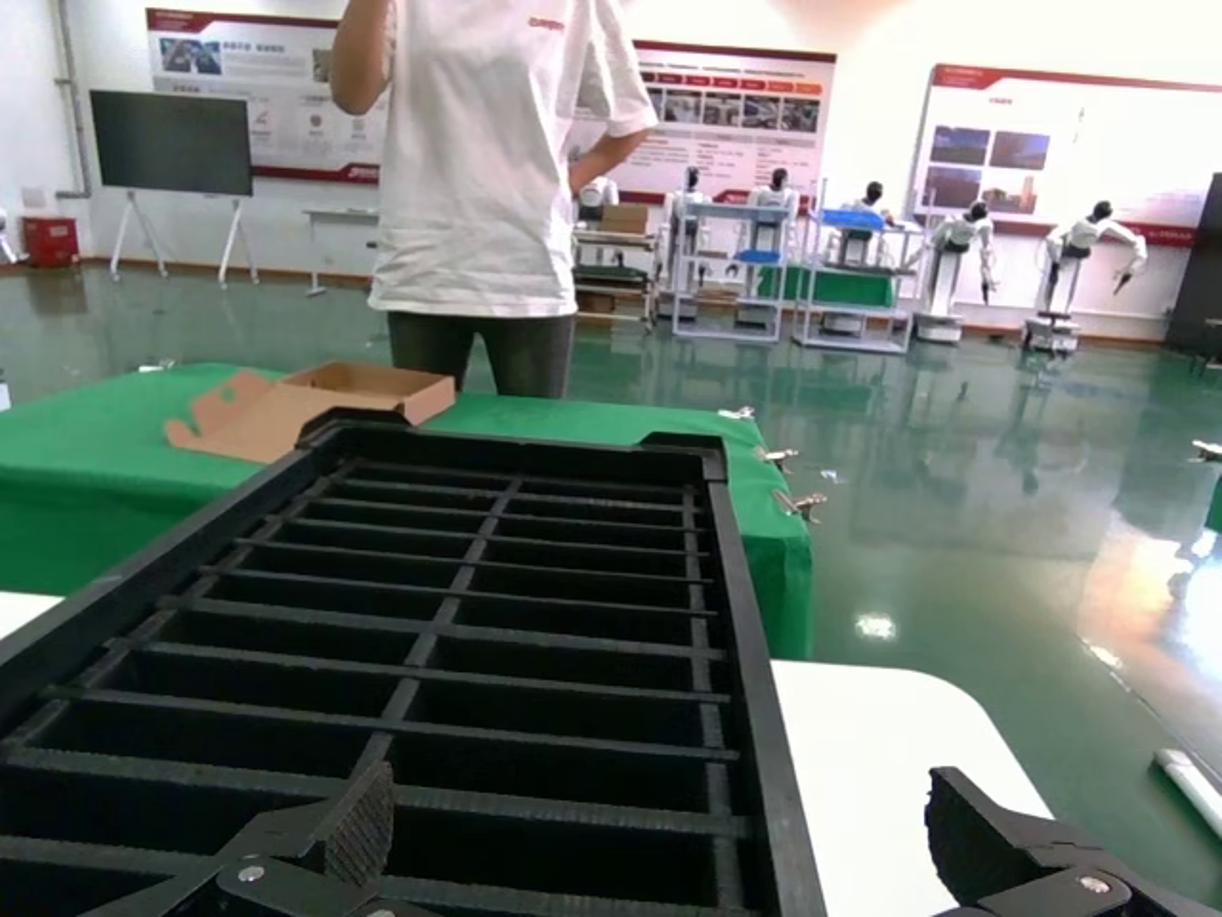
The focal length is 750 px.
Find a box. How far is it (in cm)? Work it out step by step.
Position in the image: (252, 419)
Edges: (164, 426), (455, 396)
Apparent size = √((455 − 164)² + (426 − 396)²) = 293 px
Real size ≈ 44.6 cm
Distance = focal length × real size ÷ apparent size = 750 × 44.6 ÷ 293 = 114.2 cm
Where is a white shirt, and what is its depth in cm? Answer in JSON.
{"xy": [489, 77], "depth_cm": 123.3}
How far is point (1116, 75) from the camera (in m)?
6.140
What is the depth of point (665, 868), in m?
0.273
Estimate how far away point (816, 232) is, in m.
5.982
